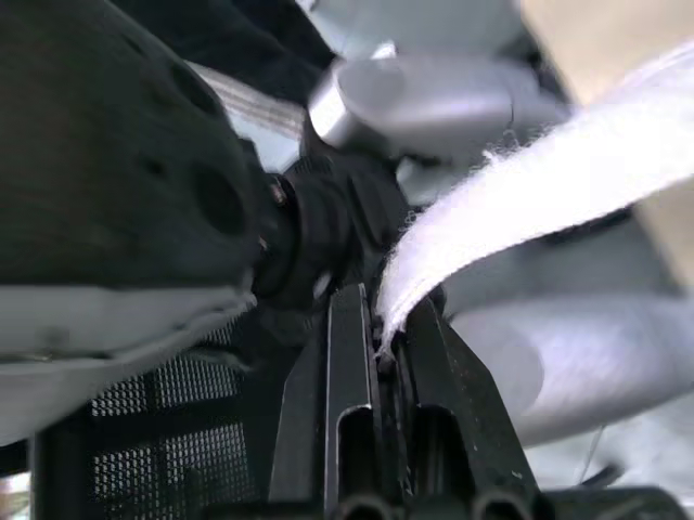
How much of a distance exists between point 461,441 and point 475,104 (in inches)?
12.74

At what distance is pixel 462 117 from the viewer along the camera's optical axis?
332 millimetres

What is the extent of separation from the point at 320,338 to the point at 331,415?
0.056ft

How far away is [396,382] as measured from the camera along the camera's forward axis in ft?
0.23

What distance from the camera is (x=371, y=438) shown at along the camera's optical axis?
0.06 metres

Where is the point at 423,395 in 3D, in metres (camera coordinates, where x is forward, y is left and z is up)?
(0.063, -0.011, -0.020)

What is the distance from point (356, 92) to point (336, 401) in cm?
29.1

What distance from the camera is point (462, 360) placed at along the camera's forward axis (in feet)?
0.23

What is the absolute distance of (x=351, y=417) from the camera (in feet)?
0.20

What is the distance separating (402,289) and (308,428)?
0.094 feet

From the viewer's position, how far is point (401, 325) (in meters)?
0.07

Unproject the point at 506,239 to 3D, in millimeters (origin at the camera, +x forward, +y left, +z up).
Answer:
(68, -26, 4)

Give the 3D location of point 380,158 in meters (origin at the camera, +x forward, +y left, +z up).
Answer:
(0.332, -0.025, 0.081)

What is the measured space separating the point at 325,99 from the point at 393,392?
11.55 inches

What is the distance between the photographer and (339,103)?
0.31 metres

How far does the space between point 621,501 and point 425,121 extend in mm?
304

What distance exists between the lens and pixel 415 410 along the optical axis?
2.45 inches

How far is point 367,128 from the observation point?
0.31m
